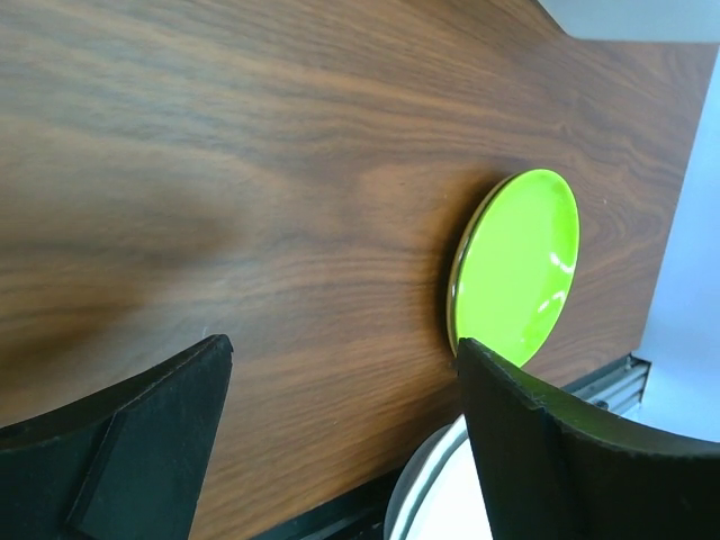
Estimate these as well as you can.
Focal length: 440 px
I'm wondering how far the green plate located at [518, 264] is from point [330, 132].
19.6 centimetres
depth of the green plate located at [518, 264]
33.4 centimetres
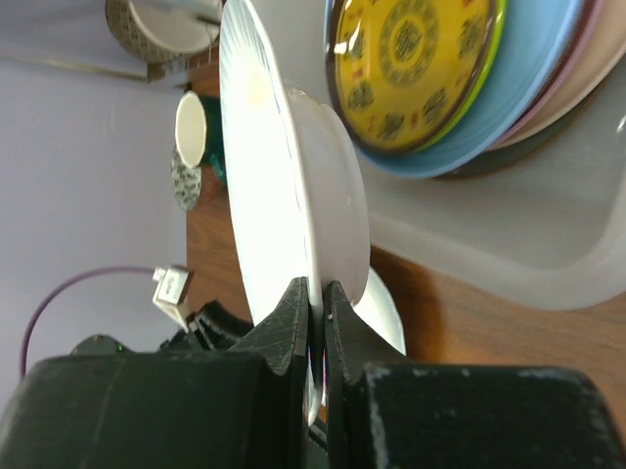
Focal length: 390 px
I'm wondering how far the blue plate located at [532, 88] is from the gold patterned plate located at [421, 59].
8.4 centimetres
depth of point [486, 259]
18.2 centimetres
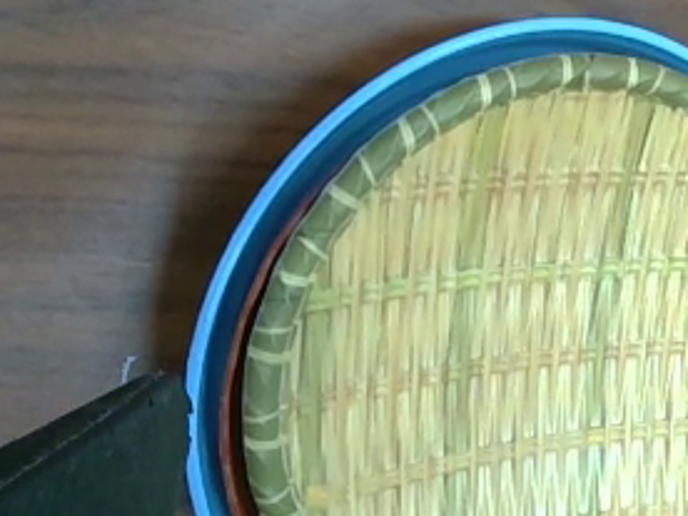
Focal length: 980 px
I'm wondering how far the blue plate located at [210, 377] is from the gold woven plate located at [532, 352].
9.1 centimetres
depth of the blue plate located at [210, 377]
23.8 centimetres
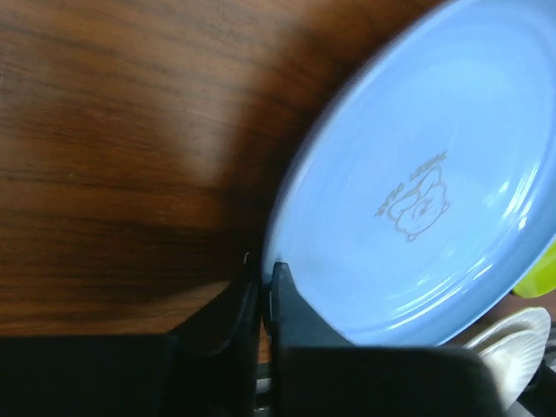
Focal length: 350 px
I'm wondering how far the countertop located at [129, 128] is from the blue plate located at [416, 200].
13.2 centimetres
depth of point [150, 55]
9.7 centimetres
